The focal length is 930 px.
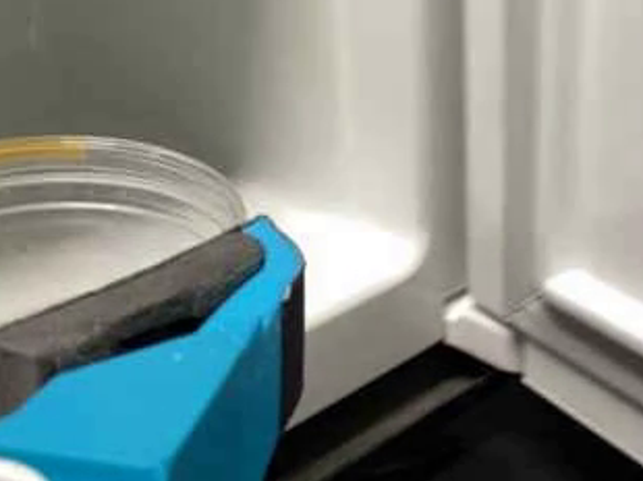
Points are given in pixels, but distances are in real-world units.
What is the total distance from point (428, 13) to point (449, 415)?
13.4cm

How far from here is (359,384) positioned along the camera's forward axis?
30.5 centimetres

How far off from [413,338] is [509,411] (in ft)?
0.157

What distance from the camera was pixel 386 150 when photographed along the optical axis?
0.306 m

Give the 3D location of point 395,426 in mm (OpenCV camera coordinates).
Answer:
(23, 59, 307)

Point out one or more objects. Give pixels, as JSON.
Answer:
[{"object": "clear petri dish", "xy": [13, 227]}]

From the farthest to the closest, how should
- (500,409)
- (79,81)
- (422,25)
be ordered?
(79,81) > (500,409) > (422,25)

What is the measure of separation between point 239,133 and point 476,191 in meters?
0.125

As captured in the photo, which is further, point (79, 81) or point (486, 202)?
point (79, 81)

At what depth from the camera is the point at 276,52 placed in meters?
0.342

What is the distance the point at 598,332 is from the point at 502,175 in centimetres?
5.1

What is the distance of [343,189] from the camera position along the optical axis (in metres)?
0.332

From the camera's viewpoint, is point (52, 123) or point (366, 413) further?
point (52, 123)

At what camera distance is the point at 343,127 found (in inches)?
12.66

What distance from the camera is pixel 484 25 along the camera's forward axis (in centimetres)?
26.5

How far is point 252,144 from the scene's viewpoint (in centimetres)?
37.6

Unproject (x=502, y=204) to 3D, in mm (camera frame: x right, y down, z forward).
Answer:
(54, -11, 278)

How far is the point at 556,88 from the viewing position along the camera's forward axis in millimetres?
256
